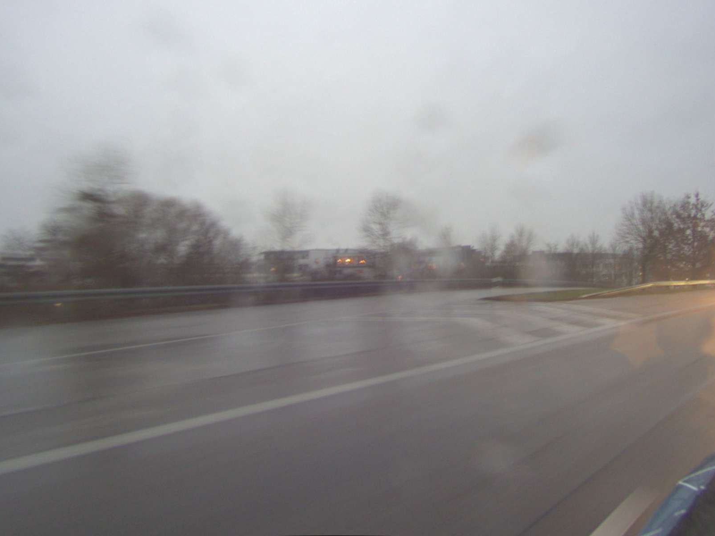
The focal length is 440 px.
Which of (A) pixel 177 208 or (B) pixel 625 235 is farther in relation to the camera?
(A) pixel 177 208

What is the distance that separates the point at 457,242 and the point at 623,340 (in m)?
31.3

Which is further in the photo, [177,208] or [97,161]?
[177,208]

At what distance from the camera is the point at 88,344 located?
819 centimetres

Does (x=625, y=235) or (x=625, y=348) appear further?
(x=625, y=235)

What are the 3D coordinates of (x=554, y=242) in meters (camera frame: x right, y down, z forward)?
(33.80, -4.28, 78.11)

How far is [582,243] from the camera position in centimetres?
7058

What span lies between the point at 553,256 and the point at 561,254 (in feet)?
4.81

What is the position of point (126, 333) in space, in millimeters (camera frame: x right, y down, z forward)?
(-5086, 1389, 9551)

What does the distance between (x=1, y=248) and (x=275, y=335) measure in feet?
53.7

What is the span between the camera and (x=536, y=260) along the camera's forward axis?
5764 centimetres

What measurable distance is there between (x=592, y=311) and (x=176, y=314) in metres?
13.5

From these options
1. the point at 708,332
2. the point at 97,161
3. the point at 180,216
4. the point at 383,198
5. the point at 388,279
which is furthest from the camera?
the point at 180,216

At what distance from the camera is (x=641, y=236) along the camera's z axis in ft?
125

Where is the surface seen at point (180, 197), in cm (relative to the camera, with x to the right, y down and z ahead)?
(-1693, -653, 4160)

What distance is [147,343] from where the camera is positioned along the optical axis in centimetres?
839

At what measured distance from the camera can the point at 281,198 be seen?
23.7 metres

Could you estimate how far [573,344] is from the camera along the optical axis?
28.9 ft

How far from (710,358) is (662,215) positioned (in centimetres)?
3850

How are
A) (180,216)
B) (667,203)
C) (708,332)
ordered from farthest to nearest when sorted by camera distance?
1. (180,216)
2. (667,203)
3. (708,332)

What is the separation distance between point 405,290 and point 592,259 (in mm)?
61982

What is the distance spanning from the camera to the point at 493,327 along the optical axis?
1121cm

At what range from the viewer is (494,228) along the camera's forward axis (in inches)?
1921
